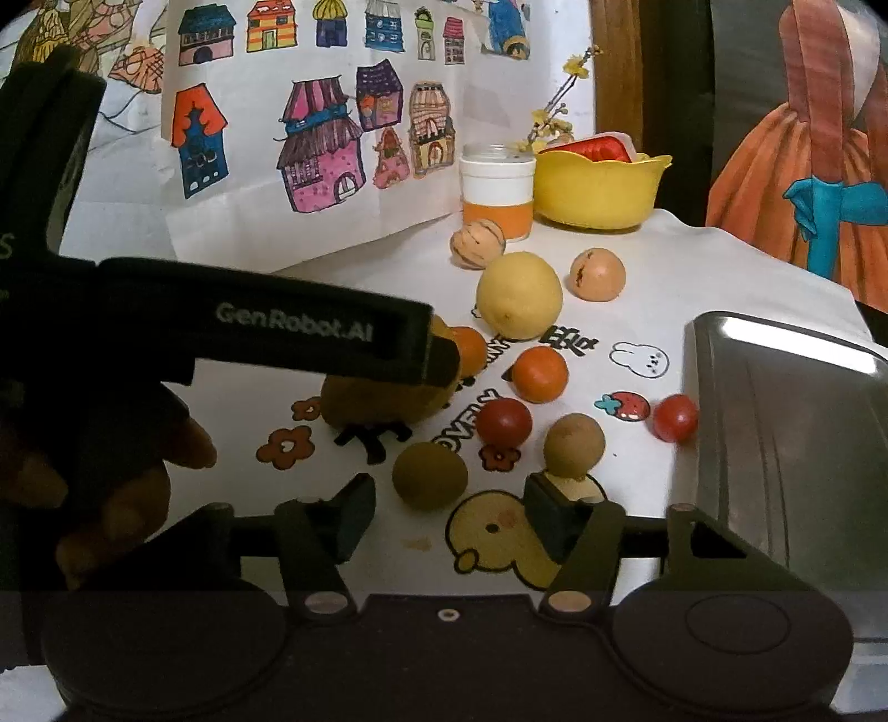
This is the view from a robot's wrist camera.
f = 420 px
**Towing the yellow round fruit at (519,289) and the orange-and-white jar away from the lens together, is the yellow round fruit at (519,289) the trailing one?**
yes

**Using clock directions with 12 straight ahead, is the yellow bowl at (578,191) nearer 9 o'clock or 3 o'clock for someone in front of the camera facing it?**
9 o'clock

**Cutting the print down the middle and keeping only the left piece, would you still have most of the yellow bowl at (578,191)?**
no

